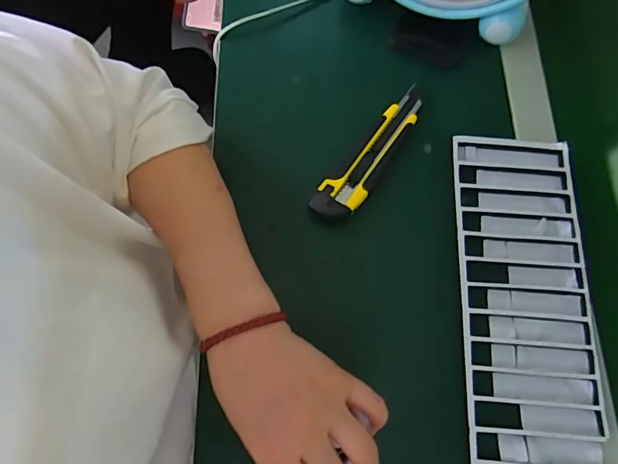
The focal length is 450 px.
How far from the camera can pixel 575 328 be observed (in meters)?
0.386

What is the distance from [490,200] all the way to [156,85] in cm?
30.9

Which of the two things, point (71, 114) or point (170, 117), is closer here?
point (71, 114)

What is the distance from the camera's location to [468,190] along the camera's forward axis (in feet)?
1.400

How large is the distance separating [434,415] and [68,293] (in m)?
0.287

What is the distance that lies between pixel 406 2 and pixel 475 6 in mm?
70

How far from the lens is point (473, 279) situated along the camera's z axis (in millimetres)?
397

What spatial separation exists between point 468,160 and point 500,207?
0.054 metres

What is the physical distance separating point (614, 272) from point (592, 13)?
1.360 feet

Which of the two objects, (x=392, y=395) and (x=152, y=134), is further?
(x=392, y=395)

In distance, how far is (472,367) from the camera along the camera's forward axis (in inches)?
14.75

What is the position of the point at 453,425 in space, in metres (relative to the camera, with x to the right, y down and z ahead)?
(0.116, 0.155, 0.363)

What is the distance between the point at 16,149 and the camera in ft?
0.796

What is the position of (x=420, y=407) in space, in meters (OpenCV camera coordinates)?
(0.092, 0.144, 0.371)

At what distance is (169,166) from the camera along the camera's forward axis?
1.114 ft

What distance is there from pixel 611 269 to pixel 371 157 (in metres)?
0.556

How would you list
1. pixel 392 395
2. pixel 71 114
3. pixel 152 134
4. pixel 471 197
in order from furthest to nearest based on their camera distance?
pixel 471 197 > pixel 392 395 > pixel 152 134 > pixel 71 114

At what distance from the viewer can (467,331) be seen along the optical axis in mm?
383

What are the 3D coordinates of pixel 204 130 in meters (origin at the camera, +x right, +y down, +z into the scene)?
(-0.087, -0.085, 0.379)

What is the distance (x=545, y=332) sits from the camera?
38.6 centimetres

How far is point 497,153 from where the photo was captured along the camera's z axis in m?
0.440

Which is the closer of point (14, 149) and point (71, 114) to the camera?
point (14, 149)

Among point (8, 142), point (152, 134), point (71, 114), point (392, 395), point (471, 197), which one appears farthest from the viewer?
point (471, 197)
